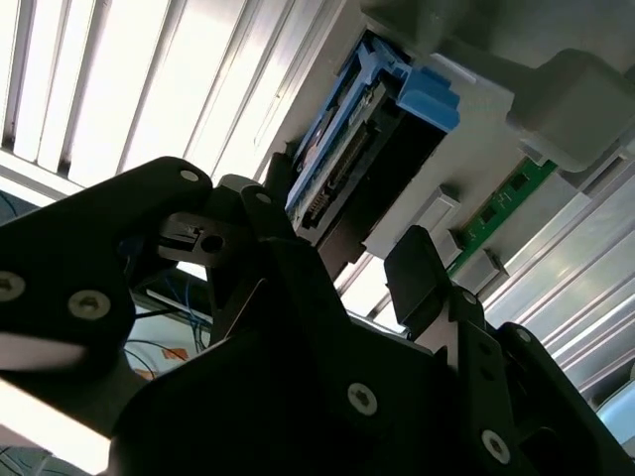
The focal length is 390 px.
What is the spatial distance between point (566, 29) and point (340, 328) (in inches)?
9.73

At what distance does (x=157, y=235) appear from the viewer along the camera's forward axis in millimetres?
97

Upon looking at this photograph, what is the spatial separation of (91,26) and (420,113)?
235mm

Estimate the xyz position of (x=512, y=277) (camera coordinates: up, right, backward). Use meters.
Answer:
(-0.035, 0.164, -0.326)

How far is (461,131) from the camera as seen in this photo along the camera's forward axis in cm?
25.6

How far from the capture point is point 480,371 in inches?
3.32

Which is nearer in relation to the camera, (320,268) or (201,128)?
(320,268)

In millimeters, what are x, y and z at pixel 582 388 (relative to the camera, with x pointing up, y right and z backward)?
(-156, 273, -397)

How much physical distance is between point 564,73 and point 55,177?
0.324 meters

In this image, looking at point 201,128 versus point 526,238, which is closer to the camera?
point 201,128

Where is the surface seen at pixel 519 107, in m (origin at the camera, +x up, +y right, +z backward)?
(0.042, 0.066, -0.126)

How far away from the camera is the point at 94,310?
0.062 metres

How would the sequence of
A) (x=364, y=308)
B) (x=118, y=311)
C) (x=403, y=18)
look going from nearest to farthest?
(x=118, y=311) → (x=403, y=18) → (x=364, y=308)

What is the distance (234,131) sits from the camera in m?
0.271

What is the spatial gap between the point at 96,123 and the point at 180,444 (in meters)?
0.277

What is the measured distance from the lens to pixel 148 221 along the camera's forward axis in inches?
3.41

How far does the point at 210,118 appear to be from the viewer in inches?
10.51

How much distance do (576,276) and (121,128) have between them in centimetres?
37.3

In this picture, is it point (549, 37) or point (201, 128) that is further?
point (201, 128)

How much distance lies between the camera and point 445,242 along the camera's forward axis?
0.293 m

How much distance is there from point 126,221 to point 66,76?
23.8cm

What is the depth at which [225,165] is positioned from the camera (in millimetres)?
285

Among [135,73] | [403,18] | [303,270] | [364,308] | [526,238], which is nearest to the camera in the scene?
[303,270]
